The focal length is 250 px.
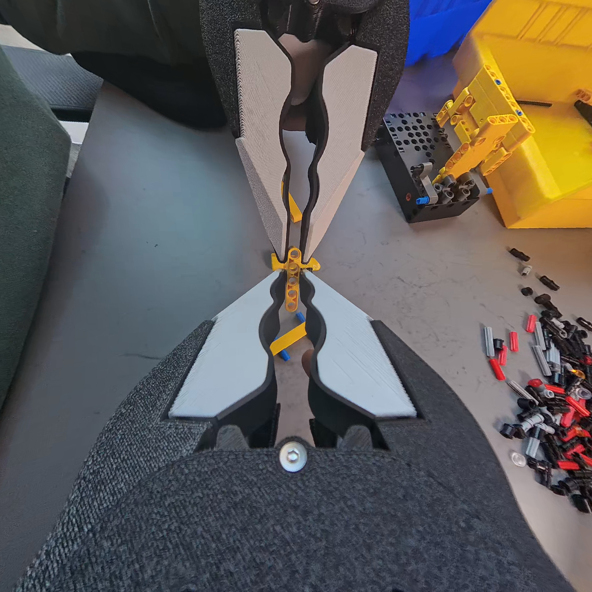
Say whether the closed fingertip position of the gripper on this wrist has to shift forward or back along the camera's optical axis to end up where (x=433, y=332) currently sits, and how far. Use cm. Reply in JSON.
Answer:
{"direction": "forward", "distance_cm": 4.4}

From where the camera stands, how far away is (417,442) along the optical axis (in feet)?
0.19

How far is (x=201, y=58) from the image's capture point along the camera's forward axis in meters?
0.21

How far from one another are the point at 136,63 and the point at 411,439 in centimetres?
32.7

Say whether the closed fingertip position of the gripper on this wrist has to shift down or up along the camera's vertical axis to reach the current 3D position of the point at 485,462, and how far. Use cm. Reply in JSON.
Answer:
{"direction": "down", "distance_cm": 5.1}

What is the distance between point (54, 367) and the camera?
152 millimetres

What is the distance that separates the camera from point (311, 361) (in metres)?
0.08

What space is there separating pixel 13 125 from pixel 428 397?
252mm

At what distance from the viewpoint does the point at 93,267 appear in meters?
0.17

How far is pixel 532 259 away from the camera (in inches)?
9.24

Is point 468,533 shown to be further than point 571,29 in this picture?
No

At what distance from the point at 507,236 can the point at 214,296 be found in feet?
0.90

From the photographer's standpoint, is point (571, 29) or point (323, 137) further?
point (571, 29)

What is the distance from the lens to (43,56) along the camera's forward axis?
294 mm

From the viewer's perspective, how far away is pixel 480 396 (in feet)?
0.61

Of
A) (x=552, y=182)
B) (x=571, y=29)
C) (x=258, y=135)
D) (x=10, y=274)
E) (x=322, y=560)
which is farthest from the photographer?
(x=571, y=29)

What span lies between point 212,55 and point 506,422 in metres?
0.28

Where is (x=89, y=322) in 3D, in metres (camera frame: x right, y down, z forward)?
(-0.135, 0.017, 0.163)

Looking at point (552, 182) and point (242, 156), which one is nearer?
point (242, 156)

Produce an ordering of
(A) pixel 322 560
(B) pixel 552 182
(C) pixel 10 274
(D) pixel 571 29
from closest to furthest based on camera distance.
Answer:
1. (A) pixel 322 560
2. (C) pixel 10 274
3. (B) pixel 552 182
4. (D) pixel 571 29

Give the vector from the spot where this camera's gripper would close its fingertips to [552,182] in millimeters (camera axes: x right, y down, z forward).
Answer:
(201, -74, 42)

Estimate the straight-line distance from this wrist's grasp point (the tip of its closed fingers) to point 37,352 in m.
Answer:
0.17

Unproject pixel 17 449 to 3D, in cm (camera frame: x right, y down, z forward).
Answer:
(-15.4, 8.5, 13.7)

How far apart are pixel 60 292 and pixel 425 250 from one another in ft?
0.92

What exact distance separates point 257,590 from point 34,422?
18.1 centimetres

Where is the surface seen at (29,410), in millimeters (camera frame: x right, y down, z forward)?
(-154, 66, 143)

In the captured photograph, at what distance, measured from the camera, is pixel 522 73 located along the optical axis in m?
0.28
